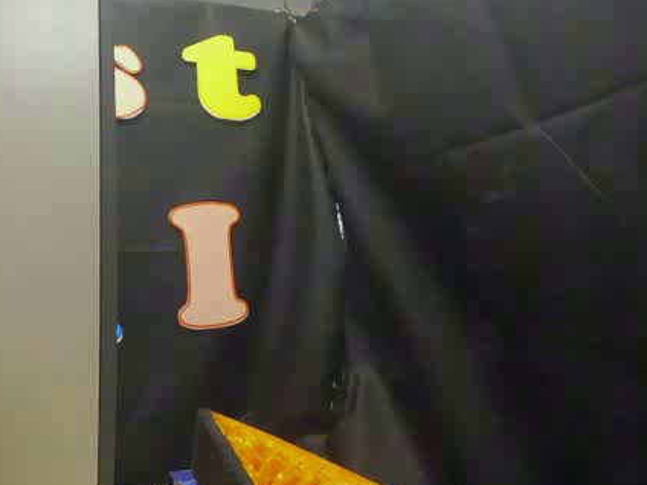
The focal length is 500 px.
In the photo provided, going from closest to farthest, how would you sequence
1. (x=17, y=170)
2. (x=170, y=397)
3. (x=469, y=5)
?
1. (x=17, y=170)
2. (x=469, y=5)
3. (x=170, y=397)

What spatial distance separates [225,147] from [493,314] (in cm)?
74.8

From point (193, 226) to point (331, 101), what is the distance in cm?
45.9

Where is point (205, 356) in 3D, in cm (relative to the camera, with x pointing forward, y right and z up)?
(106.3, -25.2, -29.1)

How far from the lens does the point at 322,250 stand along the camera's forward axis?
115.3 cm

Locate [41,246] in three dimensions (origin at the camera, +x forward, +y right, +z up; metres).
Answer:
(0.377, -0.244, -0.006)

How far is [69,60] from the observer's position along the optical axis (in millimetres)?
402

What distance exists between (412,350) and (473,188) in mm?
343

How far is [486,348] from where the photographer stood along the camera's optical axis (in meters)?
0.77

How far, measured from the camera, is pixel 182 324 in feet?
3.42

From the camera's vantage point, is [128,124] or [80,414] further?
[128,124]

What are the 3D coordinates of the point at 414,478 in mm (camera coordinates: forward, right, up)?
(853, 233, -492)

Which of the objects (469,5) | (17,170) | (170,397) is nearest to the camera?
(17,170)

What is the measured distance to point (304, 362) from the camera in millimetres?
1121

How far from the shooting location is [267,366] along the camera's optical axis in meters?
1.11

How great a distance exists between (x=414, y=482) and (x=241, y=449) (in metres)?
0.88

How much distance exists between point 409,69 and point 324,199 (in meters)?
0.42

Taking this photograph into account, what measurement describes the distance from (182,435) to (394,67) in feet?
3.20

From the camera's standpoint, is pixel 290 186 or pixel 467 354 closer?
pixel 467 354

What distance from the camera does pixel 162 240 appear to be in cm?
104.1

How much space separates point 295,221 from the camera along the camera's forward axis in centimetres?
116.9

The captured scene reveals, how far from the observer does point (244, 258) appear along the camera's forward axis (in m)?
1.14

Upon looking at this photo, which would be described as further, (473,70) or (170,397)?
(170,397)
